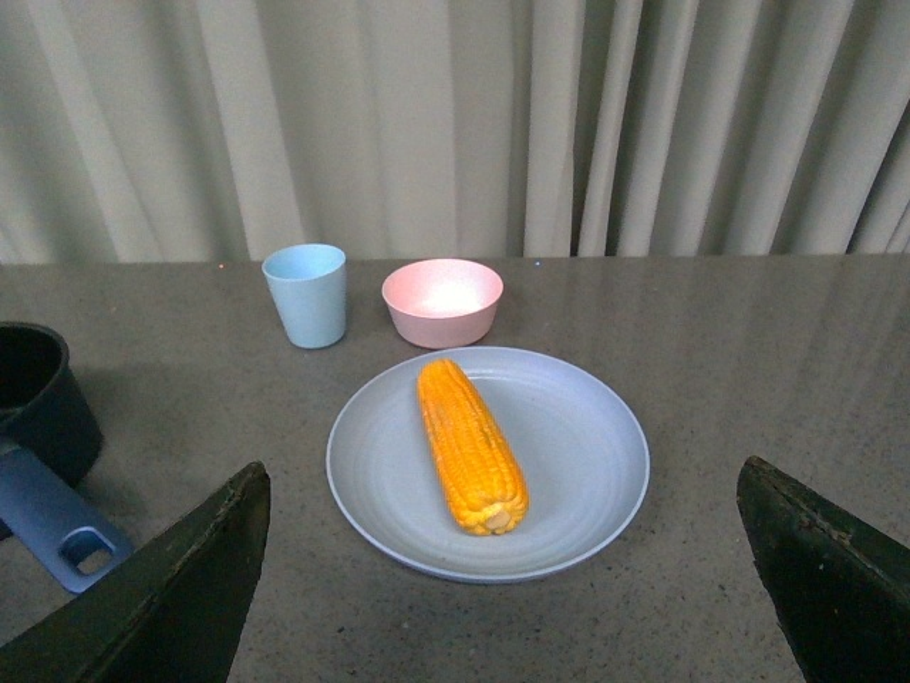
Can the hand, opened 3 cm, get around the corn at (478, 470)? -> No.
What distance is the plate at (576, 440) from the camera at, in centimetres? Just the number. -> 43.7
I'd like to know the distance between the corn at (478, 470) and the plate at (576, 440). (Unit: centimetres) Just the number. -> 11.4
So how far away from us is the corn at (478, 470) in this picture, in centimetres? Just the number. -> 35.4
